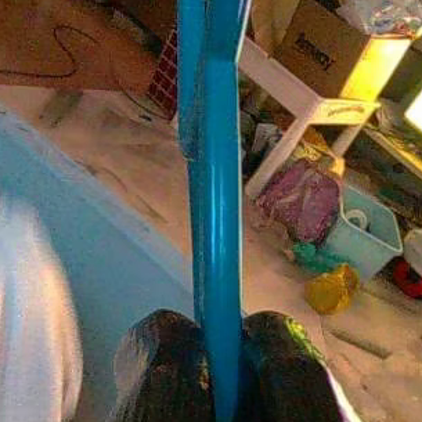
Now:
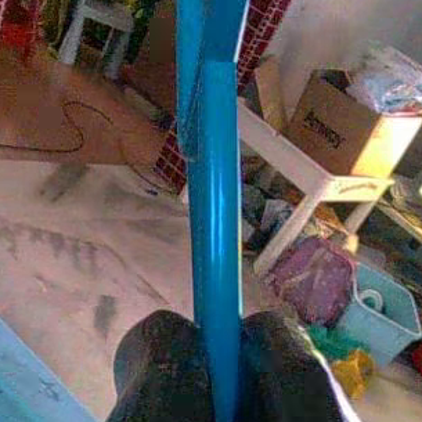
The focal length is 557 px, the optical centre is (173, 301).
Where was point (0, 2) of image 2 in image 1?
out of view
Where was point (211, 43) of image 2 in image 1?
on the gripper
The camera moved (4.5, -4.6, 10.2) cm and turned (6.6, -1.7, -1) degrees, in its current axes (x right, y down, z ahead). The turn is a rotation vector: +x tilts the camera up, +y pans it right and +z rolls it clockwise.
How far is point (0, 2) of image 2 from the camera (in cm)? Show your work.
Same point in image 1: out of view, so can't triangulate
Depth ≈ 116.3 cm
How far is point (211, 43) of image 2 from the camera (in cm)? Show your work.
Same point in image 1: it moves with the camera, so can't triangulate
Depth ≈ 8.7 cm
